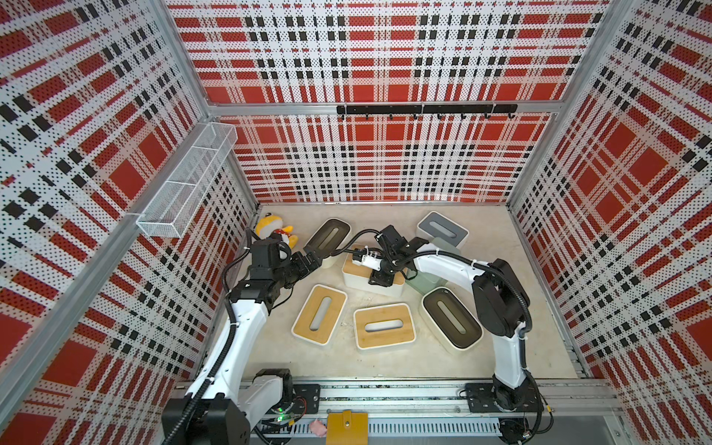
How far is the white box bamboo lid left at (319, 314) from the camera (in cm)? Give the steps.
Physical span: about 17.6 cm
Edges: (309, 342), (329, 287)
Span in pixels = sqrt((329 - 309)^2 + (342 - 287)^2) = 59 px
Focal length: about 270 px
Depth = focal length * physical span / span in pixels = 270 * 17.6 / 59 = 80.5 cm
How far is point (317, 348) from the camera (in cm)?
82.6
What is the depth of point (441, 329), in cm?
80.8
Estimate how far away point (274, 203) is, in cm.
128.4
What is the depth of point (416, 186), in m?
1.24
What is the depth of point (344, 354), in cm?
83.5
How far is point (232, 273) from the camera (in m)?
1.07
